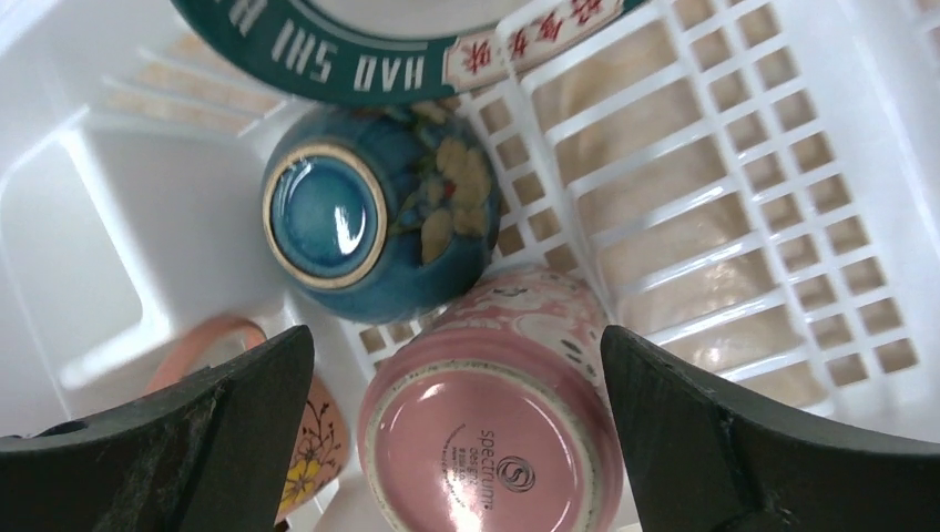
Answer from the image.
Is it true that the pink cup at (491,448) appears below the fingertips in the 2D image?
Yes
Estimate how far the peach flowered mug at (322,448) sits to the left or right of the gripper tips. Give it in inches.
3 in to the left
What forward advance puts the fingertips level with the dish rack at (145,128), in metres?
Roughly 0.10 m
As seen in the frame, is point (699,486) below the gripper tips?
Yes
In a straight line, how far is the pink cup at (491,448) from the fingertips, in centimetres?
Roughly 4 cm
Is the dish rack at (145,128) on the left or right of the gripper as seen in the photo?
Left
